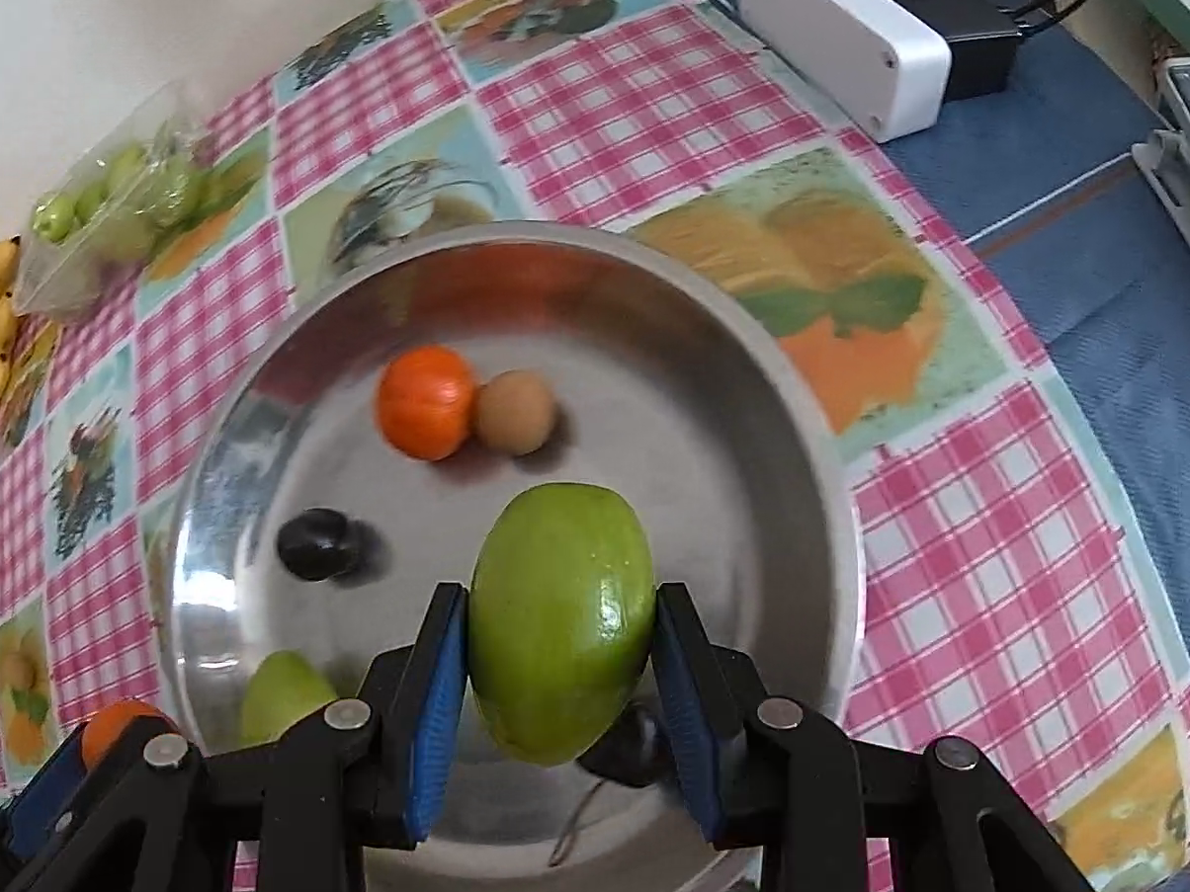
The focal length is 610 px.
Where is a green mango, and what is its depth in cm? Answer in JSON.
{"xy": [565, 585], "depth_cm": 10.2}
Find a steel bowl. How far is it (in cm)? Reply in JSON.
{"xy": [686, 411], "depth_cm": 18.3}
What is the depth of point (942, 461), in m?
0.157
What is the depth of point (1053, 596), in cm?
13.1
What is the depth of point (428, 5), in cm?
32.8
